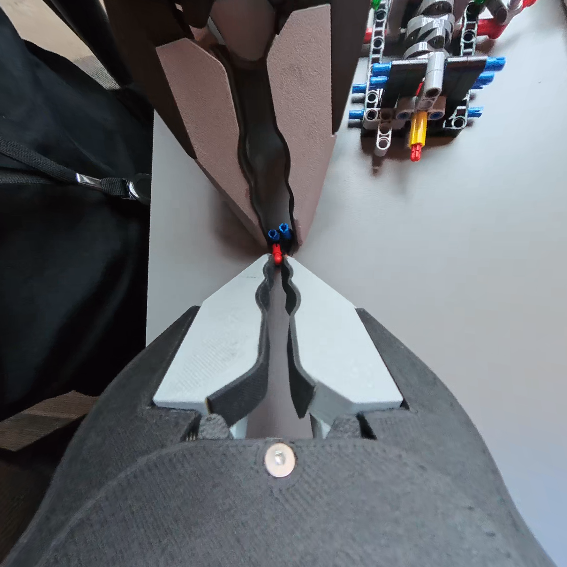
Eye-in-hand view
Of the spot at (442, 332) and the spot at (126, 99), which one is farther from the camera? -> The spot at (126, 99) is deeper.
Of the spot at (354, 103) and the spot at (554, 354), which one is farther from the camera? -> The spot at (354, 103) is deeper.
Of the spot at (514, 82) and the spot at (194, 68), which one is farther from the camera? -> The spot at (514, 82) is deeper.
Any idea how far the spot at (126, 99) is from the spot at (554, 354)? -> That's roughly 449mm.
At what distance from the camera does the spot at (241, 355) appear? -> The depth is 76mm.
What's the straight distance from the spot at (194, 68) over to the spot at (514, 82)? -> 176mm
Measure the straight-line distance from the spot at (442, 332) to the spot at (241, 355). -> They're about 126mm apart.
